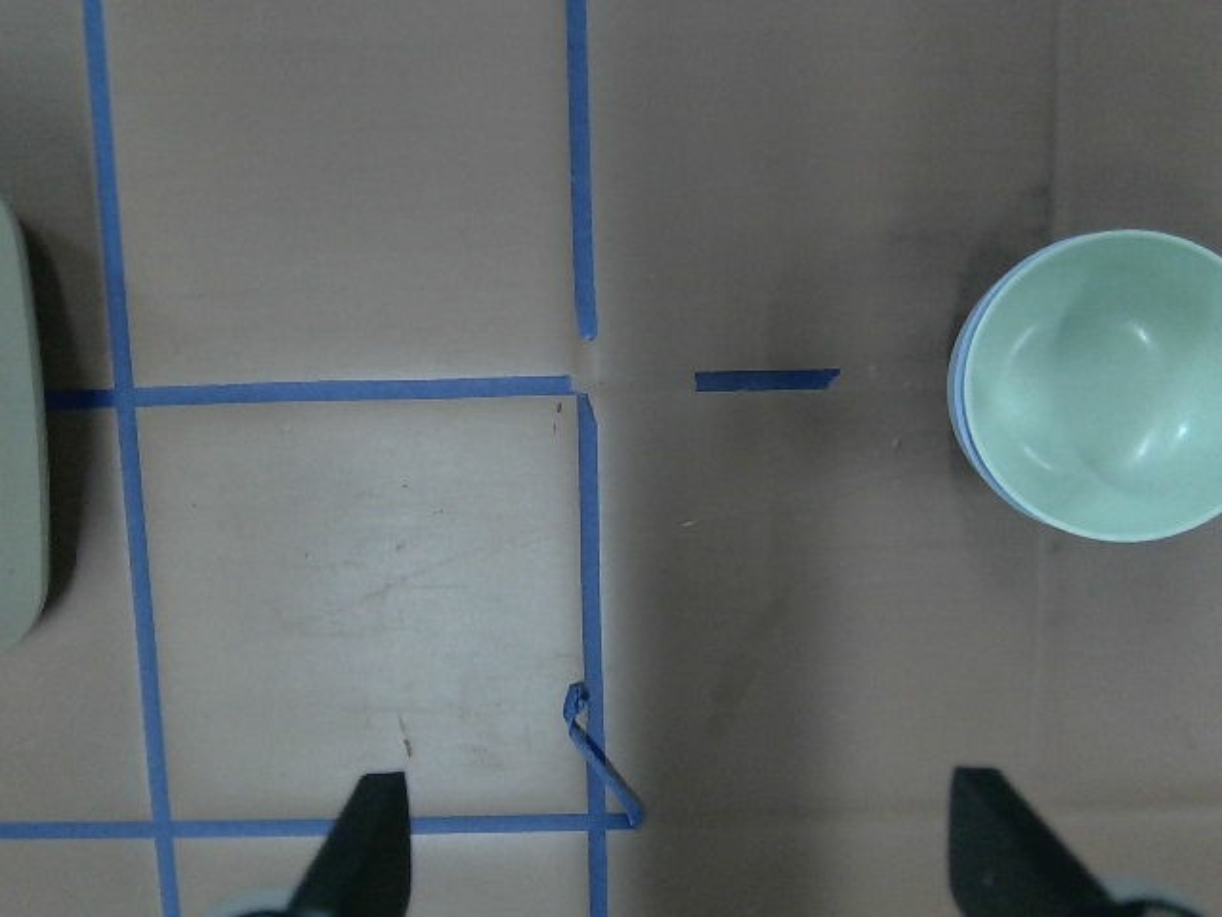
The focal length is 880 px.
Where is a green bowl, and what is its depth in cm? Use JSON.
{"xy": [1093, 367], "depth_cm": 44.3}
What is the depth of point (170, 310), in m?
0.452
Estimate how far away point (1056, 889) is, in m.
0.111
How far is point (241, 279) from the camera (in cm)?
45.0
